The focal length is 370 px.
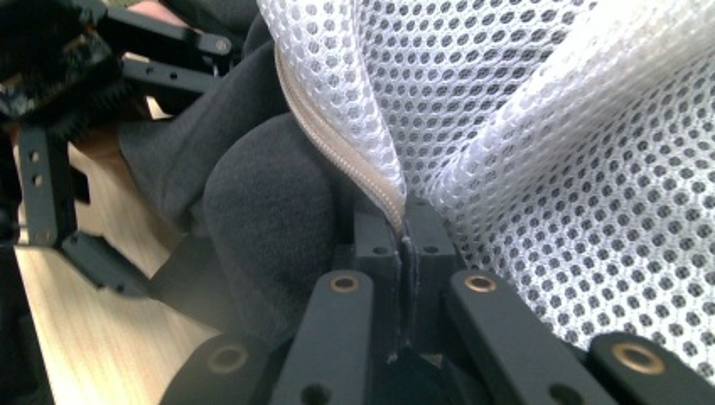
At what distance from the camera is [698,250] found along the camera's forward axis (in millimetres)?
89

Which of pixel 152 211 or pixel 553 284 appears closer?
pixel 553 284

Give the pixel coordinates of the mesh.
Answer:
[547, 169]

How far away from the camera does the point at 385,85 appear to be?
0.378ft

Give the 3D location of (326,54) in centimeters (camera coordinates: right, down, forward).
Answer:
(-0.7, -3.5, 8.7)

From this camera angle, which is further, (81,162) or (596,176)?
(81,162)

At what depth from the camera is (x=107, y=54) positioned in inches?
6.30

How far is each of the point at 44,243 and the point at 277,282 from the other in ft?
0.359

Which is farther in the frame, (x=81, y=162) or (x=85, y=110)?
(x=81, y=162)

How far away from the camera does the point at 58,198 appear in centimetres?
15.1

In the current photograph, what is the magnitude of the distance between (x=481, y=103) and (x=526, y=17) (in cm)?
4.2

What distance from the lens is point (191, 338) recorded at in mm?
178

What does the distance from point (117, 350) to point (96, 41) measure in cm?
14.6

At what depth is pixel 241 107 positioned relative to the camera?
141 mm

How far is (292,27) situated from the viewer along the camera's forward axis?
3.38 inches

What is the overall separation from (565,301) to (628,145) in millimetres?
47

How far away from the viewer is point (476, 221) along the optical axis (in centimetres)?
11.9

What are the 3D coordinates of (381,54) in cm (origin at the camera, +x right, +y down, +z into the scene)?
(0.8, -4.5, 11.3)
